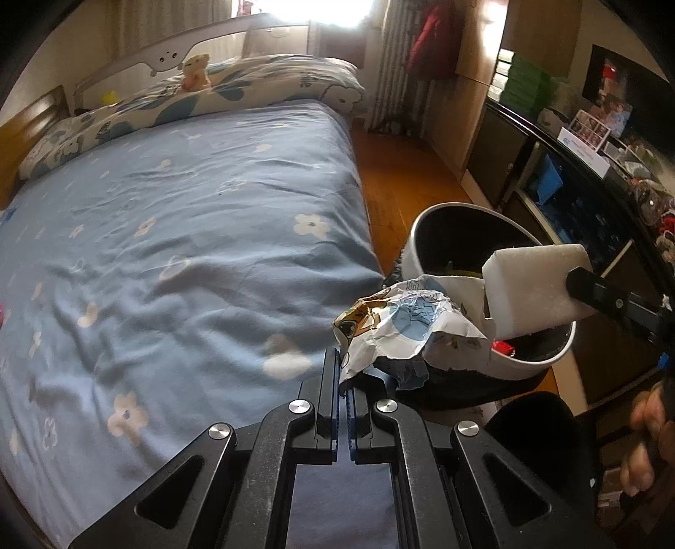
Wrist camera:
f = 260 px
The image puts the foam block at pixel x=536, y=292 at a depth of 11.2 centimeters.
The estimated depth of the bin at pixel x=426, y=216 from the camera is 25.1 centimeters.
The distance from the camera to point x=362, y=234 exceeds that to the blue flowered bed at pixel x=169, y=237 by 11.1 centimeters.
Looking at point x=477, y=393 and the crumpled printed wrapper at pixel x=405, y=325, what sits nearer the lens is the crumpled printed wrapper at pixel x=405, y=325.
